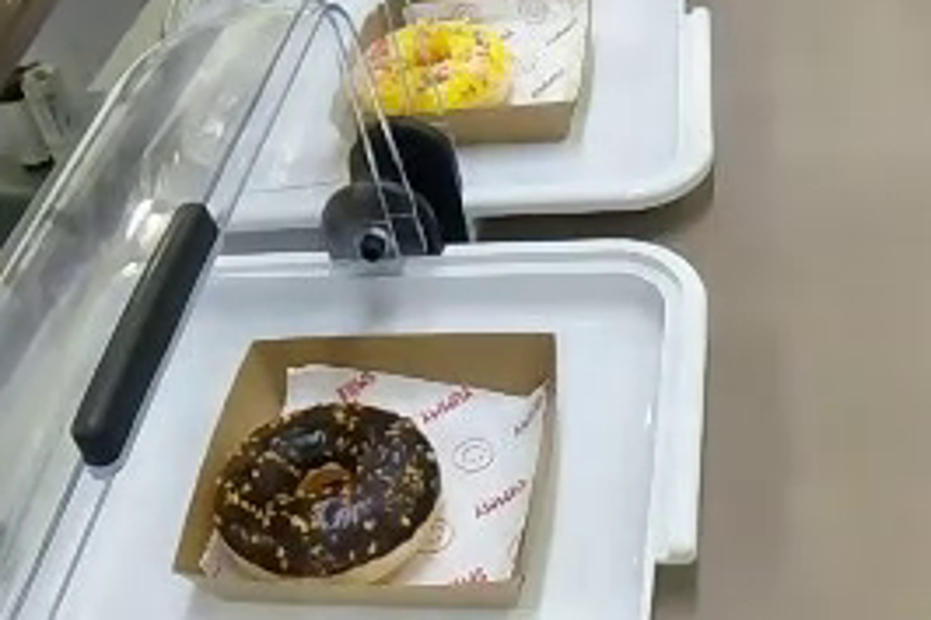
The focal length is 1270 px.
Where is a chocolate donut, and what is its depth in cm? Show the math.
Pixel: (327, 495)
Endpoints: (218, 492), (439, 492)
Apparent size = 439 − 218 = 221 px
Real size ≈ 9.0 cm
Depth = focal length × real size ÷ apparent size = 1270 × 9.0 ÷ 221 = 51.7 cm
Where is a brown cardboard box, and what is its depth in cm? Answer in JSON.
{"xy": [484, 362], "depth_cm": 55.8}
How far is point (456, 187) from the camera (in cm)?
60.4
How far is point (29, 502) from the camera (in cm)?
33.3
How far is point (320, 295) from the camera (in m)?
0.610
